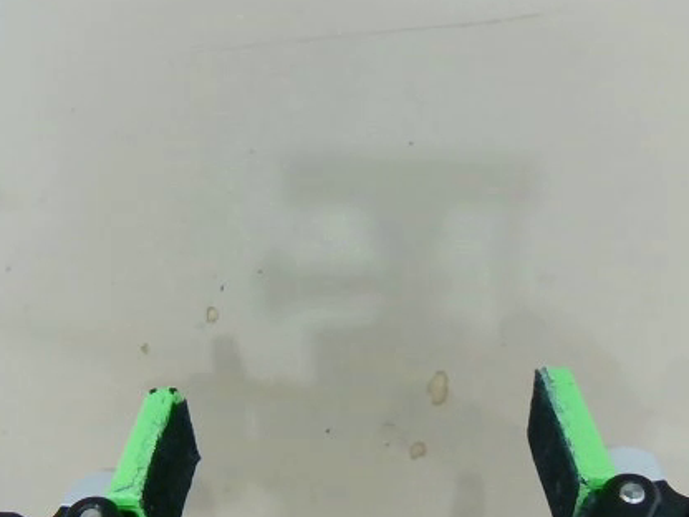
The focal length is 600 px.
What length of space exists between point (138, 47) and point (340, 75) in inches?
2.75

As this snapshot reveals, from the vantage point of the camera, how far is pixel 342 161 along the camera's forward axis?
0.189 m

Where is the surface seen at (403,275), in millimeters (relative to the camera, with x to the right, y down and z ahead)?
(19, 6, 190)

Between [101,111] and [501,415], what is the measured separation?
169mm

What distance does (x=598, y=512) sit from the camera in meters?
0.083

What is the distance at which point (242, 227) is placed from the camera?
0.624 ft

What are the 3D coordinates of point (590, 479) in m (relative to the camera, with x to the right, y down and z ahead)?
(0.042, 0.038, 0.093)

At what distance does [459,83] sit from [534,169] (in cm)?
3.7

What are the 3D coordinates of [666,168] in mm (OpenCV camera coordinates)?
(112, -31, 187)

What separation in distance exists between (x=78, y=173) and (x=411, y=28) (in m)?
0.121

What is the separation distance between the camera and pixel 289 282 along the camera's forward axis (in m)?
0.191

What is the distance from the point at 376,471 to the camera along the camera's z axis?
0.193m

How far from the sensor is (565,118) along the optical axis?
7.35 inches

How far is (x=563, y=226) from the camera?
7.41 inches

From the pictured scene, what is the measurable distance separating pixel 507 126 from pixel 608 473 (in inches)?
4.84

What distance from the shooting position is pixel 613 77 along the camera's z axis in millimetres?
186

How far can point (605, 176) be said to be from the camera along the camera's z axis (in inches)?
7.37

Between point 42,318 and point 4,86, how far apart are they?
0.086 m
